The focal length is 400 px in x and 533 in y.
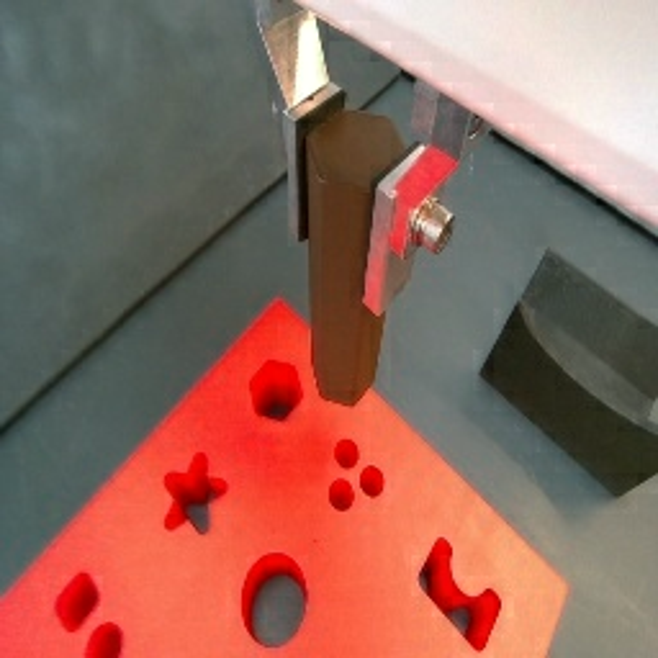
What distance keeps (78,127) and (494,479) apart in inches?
15.08

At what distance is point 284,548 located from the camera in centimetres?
22.8

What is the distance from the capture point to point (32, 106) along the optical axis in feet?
0.98

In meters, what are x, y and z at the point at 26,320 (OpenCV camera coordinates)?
(-0.224, -0.007, 0.303)

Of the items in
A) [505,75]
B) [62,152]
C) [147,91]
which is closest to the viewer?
[505,75]

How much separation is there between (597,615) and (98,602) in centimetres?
30.8

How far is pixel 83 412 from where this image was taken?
1.025ft

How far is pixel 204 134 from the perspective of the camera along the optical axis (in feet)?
1.24

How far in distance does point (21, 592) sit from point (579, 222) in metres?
0.52

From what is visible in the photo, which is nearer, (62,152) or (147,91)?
(62,152)

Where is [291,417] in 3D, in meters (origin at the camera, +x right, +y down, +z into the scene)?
(-0.019, 0.042, 0.263)

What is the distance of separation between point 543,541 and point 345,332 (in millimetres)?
218

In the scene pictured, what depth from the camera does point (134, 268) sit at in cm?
34.9

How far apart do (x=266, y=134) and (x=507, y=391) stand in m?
0.30

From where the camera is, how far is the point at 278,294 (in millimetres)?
369

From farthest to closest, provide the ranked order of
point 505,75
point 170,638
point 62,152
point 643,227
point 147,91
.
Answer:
point 643,227, point 147,91, point 62,152, point 170,638, point 505,75

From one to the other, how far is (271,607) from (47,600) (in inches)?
4.89

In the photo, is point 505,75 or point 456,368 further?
point 456,368

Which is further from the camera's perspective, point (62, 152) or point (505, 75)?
point (62, 152)

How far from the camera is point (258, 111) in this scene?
412 mm

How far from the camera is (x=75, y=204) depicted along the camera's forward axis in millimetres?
318

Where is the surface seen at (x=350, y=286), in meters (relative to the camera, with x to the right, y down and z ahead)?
(0.011, -0.013, 0.151)

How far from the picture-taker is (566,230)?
42.0 cm
